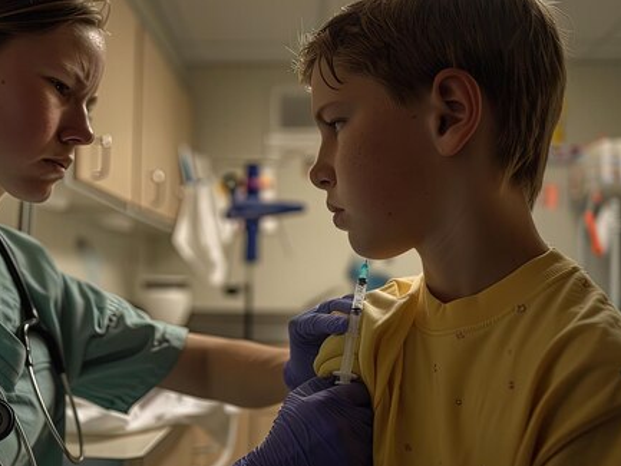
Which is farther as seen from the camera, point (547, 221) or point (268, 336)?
point (268, 336)

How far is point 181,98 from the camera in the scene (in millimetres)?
2105

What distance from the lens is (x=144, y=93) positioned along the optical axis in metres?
1.87

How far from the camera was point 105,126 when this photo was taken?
1448 millimetres

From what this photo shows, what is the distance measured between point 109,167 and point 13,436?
942 mm

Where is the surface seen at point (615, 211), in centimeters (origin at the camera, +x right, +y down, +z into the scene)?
(36, -3, 77)

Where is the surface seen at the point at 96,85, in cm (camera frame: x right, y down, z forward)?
(-28, -19, 79)

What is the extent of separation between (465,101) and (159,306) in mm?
1805

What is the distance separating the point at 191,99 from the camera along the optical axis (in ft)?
6.55

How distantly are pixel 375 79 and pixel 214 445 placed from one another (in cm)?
75

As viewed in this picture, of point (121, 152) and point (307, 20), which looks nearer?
point (307, 20)

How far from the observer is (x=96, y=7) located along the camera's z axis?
31.0 inches

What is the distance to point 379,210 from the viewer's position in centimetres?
60

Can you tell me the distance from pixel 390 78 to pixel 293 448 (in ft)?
1.21

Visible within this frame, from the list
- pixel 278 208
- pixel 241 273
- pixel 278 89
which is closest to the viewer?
pixel 278 89

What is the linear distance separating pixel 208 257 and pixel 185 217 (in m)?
0.17

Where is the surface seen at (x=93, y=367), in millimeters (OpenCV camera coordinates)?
(-339, 211, 934)

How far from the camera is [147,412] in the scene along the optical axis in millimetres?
1221

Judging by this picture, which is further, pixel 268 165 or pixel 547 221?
pixel 268 165

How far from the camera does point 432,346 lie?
608mm

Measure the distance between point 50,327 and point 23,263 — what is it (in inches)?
4.4

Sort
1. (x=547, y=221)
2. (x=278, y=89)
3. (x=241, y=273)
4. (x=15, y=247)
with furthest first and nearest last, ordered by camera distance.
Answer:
1. (x=241, y=273)
2. (x=278, y=89)
3. (x=15, y=247)
4. (x=547, y=221)

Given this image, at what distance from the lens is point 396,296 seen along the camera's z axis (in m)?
0.71
